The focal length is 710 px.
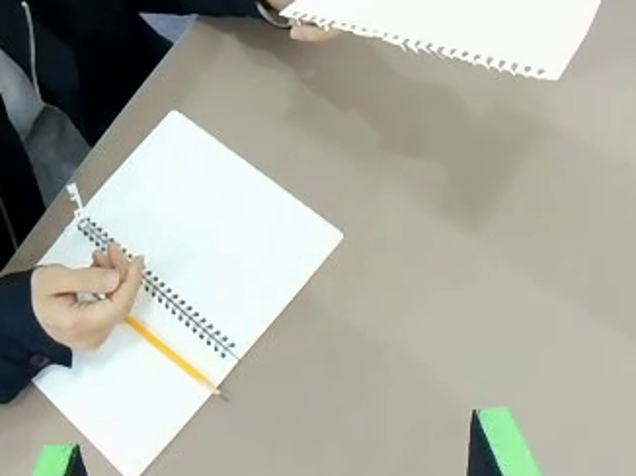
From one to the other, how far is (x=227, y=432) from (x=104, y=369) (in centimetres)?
11.7

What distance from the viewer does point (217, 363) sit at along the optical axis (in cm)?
58.2

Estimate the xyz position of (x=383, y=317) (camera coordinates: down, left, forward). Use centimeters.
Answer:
(6.8, -5.8, 61.1)

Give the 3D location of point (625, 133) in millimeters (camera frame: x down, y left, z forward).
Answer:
(-107, -327, 697)

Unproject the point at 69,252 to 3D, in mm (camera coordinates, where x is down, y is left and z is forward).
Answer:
(13, 222, 606)

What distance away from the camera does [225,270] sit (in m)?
0.613

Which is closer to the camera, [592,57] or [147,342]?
[147,342]

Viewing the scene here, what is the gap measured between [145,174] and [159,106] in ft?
0.249

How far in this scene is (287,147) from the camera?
2.180 ft

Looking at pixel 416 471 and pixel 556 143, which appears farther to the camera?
pixel 556 143

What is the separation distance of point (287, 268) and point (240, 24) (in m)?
0.272

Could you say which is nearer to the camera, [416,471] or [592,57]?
[416,471]

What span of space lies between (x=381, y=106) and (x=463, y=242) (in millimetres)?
158

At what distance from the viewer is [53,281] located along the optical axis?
0.523m

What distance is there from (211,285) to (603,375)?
0.365 meters

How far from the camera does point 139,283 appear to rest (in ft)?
1.872

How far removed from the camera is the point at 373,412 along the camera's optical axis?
580 millimetres

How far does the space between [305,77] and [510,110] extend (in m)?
0.212

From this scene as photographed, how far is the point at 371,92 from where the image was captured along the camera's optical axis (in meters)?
0.695

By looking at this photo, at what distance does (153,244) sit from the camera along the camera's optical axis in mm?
615

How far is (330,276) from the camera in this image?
621 mm
